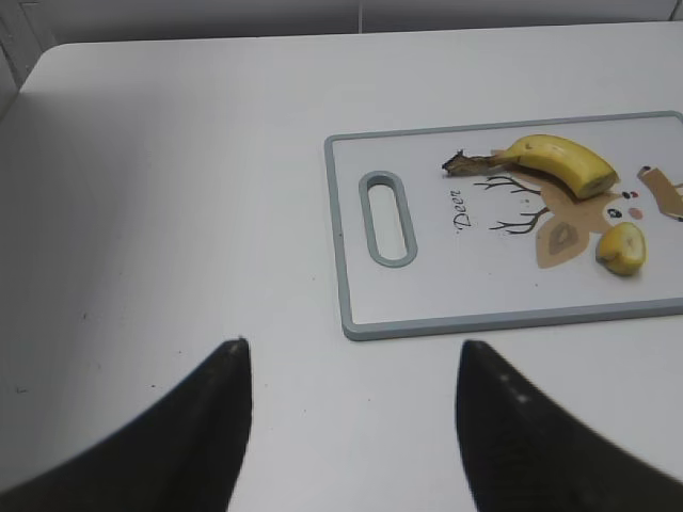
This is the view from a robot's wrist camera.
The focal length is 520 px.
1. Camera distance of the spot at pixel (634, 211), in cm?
45.1
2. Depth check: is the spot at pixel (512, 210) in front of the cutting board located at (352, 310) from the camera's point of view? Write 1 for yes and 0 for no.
0
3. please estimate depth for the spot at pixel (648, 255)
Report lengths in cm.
42.1
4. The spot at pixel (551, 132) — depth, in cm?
52.0
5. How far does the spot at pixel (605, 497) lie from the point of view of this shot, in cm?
6.3
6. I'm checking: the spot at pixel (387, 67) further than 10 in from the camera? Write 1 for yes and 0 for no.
1
